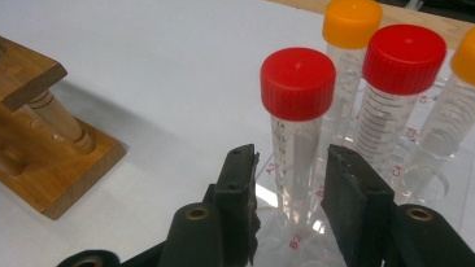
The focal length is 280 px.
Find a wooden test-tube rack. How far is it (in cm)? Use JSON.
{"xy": [52, 154], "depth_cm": 20.8}
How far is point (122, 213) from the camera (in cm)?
19.3
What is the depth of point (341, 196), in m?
0.084
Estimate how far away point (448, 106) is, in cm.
10.5
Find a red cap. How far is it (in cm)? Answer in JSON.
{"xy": [299, 71], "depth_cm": 7.4}
